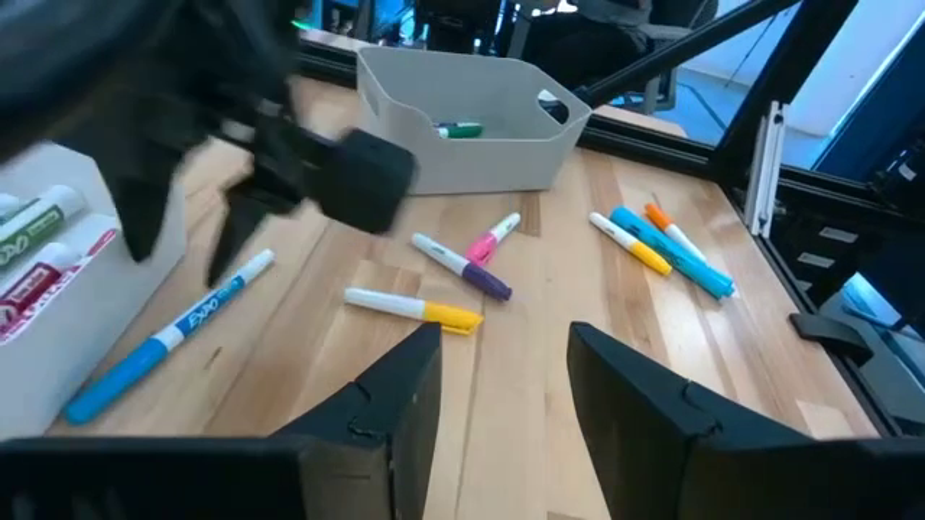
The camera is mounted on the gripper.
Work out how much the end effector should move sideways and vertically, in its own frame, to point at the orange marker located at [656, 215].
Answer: The gripper should go 17.6 cm right and 5.6 cm down.
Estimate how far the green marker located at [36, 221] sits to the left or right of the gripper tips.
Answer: Just about 26.2 cm left.
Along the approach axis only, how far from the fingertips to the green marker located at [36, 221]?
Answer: 16.6 cm more.
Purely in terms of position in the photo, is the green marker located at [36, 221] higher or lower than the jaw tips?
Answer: In the photo, the green marker located at [36, 221] appears higher than the jaw tips.
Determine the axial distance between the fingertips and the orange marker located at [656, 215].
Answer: 35.3 cm along the approach axis.
